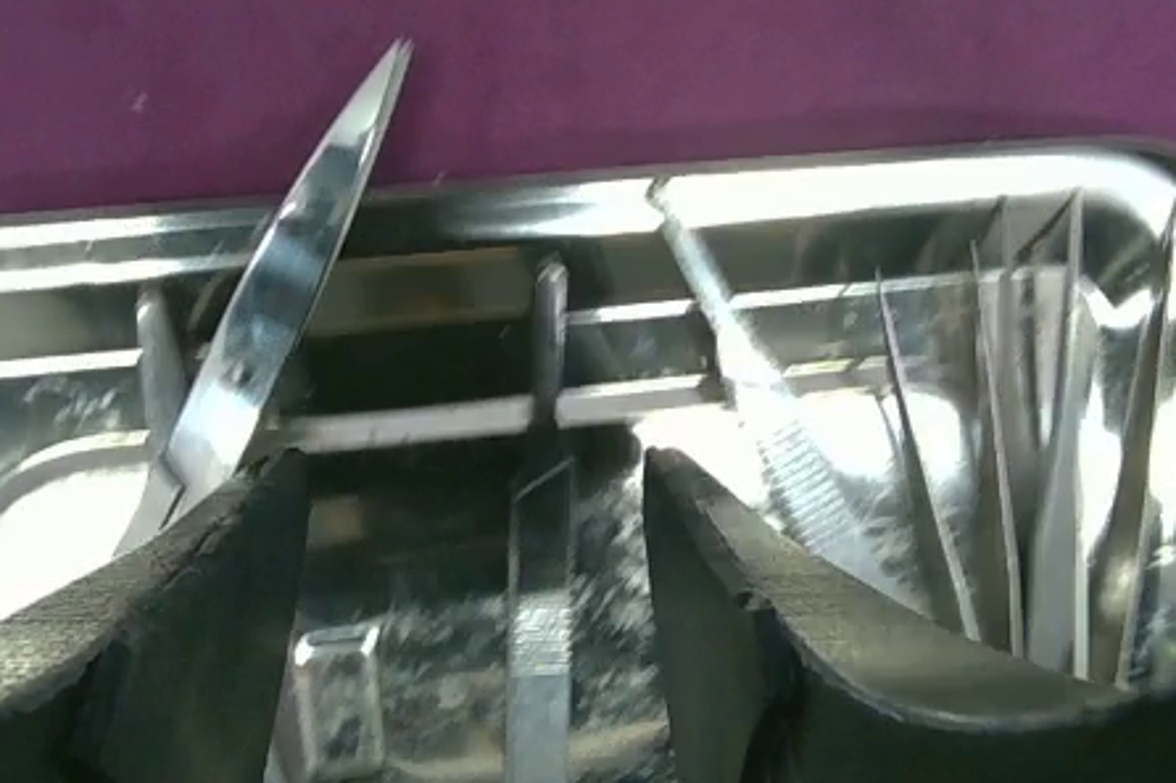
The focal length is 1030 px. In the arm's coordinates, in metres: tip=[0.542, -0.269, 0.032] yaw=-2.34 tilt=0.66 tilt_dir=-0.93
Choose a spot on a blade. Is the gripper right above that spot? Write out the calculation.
Blade: at (272, 301)
Where the gripper would land: (473, 444)
Gap right in the picture ≈ -0.028 m
Gap up in the picture ≈ 0.024 m
Picture right, in the arm's axes = (cos(yaw), sin(yaw)) = (cos(-2.34), sin(-2.34)) = (-0.696, -0.718)
Picture up, in the arm's axes = (-sin(yaw), cos(yaw)) = (0.718, -0.696)
Move = gap right × picture right + gap up × picture up = -0.028 × (-0.696, -0.718) + 0.024 × (0.718, -0.696) = (0.037, 0.003) m
Goal = tip + move = (0.542, -0.269) + (0.037, 0.003) = (0.579, -0.266) m
Distance to move = √(0.037² + 0.003²) = 0.037 m
Lined up (within 0.02 m)? 0.037 ≥ 0.02, so no
